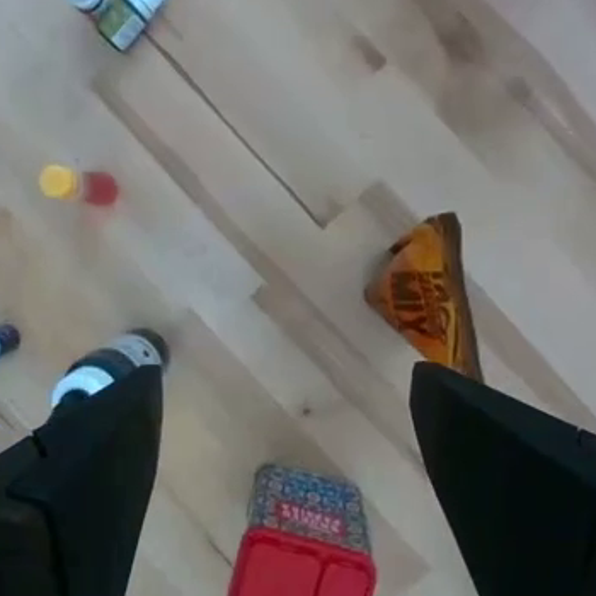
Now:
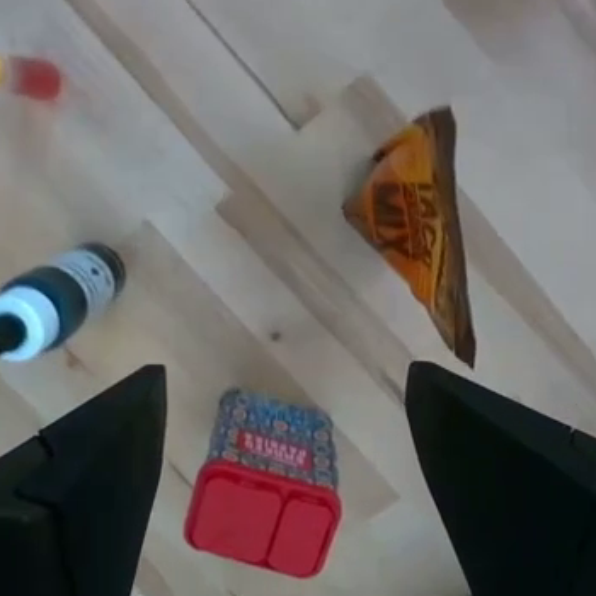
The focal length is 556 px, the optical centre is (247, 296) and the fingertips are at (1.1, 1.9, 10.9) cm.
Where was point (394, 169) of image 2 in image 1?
[409, 260]
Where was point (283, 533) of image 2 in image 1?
out of view
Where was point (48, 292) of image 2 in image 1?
[111, 370]
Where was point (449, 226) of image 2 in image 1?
[460, 310]
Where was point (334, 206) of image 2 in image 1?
[357, 293]
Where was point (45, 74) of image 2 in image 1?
[106, 185]
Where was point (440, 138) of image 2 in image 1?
[448, 236]
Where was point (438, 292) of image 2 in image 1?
[456, 365]
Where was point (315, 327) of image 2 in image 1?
[343, 403]
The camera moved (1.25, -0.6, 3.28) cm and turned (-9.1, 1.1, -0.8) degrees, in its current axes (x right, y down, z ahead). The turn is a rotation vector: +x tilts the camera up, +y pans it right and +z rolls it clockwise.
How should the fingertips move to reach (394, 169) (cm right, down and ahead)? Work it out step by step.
Match in image 1: (409, 260)
Lens distortion: small
Corrected for the turn = (409, 260) rotated by (9.1, -1.1, 0.8) degrees = (402, 172)
Parallax in x = 402 − 394 = 8 px, too small to triangulate
Depth ≈ 22.2 cm
Right of the camera = (x − centre x) × depth ÷ focal length = (394 − 247) × 22.2 ÷ 556 = 5.9 cm
Down from the camera = (y − centre y) × depth ÷ focal length = (169 − 296) × 22.2 ÷ 556 = -5.1 cm
Offset = (right, down, depth) − fingertips = (5.9, -5.1, 22.2) − (1.1, 1.9, 10.9) = (4.8, -7.0, 11.3) cm
Between the fingers? no
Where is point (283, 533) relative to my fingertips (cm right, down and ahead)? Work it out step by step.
Match in image 1: out of view, so can't triangulate
Depth ≈ 24.3 cm
Right of the camera = (x − centre x) × depth ÷ focal length = (283 − 247) × 24.3 ÷ 556 = 1.6 cm
Down from the camera = (y − centre y) × depth ÷ focal length = (533 − 296) × 24.3 ÷ 556 = 10.4 cm
Offset = (right, down, depth) − fingertips = (1.6, 10.4, 24.3) − (1.1, 1.9, 10.9) = (0.5, 8.5, 13.4) cm
Between the fingers? no
